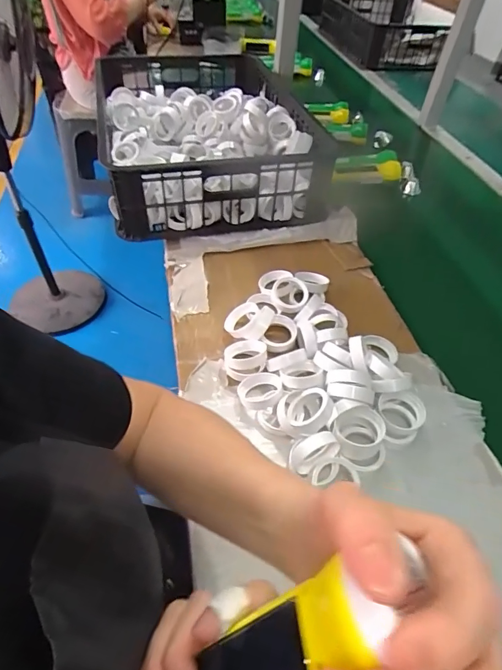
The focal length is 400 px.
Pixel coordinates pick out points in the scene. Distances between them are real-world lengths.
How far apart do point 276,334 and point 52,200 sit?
2.004 meters

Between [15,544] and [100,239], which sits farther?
[100,239]

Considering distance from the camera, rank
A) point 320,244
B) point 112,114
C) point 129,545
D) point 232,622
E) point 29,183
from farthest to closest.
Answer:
point 29,183 > point 112,114 > point 320,244 > point 129,545 > point 232,622

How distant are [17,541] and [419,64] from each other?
200.6 cm

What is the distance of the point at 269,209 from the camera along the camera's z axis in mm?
737

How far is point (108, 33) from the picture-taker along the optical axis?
1.495 meters

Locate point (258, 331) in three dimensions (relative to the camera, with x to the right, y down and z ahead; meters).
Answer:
(0.011, -0.004, 0.533)

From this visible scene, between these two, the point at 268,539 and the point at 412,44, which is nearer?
the point at 268,539

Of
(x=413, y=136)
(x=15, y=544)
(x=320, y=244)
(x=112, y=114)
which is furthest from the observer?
(x=413, y=136)

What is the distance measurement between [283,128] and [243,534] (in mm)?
814

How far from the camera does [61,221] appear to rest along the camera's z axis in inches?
84.09

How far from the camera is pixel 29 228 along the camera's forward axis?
1427 mm

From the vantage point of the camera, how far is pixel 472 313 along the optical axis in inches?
29.06

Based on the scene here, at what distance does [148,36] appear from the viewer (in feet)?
5.598

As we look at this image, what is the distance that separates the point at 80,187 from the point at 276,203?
165.9 centimetres

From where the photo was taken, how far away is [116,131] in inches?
31.47

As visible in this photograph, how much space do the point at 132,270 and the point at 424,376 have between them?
1.823 metres

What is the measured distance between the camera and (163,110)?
0.854 m

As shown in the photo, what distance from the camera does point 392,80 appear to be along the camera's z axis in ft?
5.020

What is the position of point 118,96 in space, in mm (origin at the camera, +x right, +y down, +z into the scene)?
(-290, -522, 883)

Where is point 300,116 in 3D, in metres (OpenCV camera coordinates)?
(0.103, -0.457, 0.843)

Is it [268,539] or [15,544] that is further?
[268,539]
